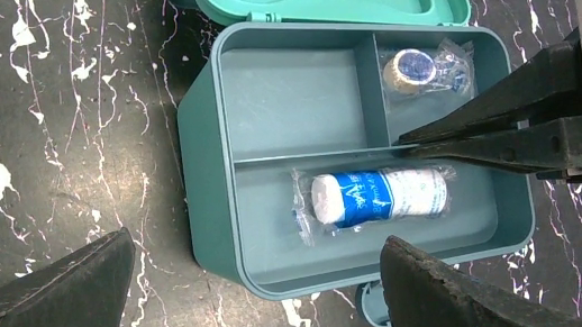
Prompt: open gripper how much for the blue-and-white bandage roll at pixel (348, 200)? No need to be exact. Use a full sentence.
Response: A grasp on the blue-and-white bandage roll at pixel (348, 200) requires a jaw opening of about 3 cm.

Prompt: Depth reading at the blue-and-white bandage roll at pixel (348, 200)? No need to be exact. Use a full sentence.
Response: The camera is separated from the blue-and-white bandage roll at pixel (348, 200) by 26 cm.

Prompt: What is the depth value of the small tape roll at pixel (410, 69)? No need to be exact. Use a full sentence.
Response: The small tape roll at pixel (410, 69) lies at roughly 29 cm from the camera.

